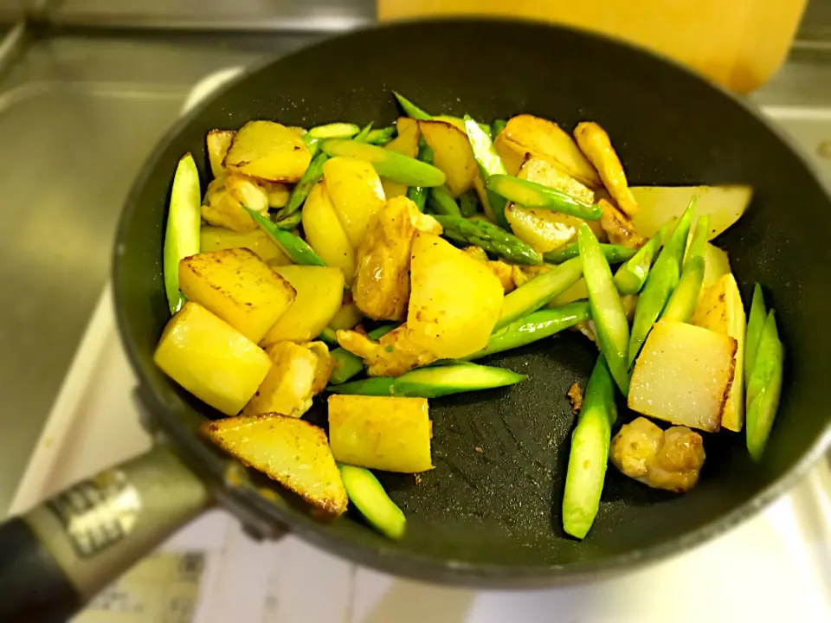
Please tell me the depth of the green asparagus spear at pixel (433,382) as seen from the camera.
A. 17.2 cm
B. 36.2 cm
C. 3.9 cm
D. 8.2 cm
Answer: B. 36.2 cm
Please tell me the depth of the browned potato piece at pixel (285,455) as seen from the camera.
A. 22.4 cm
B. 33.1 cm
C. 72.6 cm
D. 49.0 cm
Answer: B. 33.1 cm
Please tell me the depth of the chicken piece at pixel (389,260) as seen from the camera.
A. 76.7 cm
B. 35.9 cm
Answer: B. 35.9 cm
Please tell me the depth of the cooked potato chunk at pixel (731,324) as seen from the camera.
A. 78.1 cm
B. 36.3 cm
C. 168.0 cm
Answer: B. 36.3 cm
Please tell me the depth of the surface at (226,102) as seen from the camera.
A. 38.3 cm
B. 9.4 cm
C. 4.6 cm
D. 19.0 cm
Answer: A. 38.3 cm
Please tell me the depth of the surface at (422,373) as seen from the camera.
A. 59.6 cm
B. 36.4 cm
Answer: B. 36.4 cm
